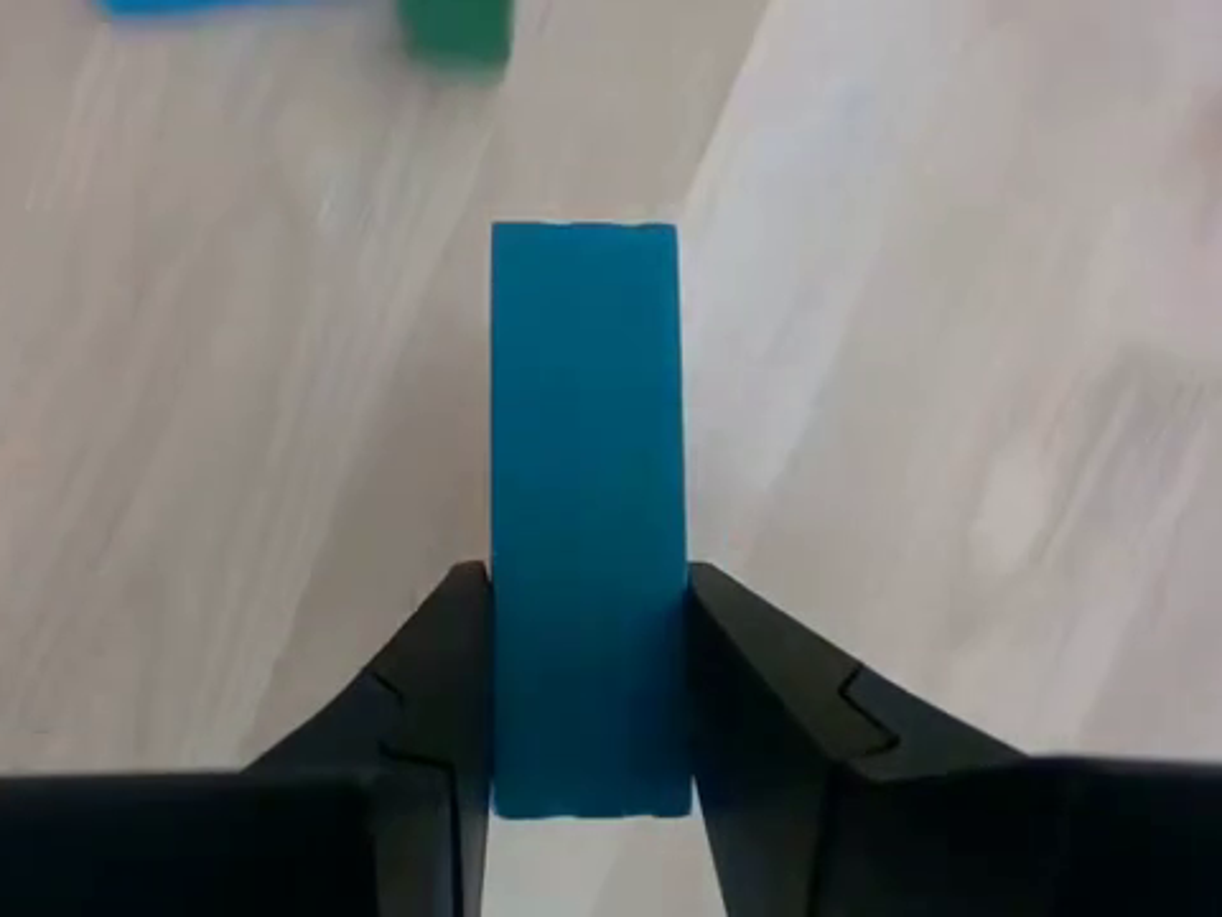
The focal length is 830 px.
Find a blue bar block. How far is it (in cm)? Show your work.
Location: (591, 762)
Edges: (586, 224), (593, 815)
Size in the image = √((593 − 586)² + (815 − 224)²) = 591 px
Real size ≈ 7.2 cm
Distance from the camera = focal length × real size ÷ size in the image = 830 × 7.2 ÷ 591 = 10.1 cm
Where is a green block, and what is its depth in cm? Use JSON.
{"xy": [439, 36], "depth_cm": 18.6}
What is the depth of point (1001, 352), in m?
0.195
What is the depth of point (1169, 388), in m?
0.196
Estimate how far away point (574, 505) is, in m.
0.099
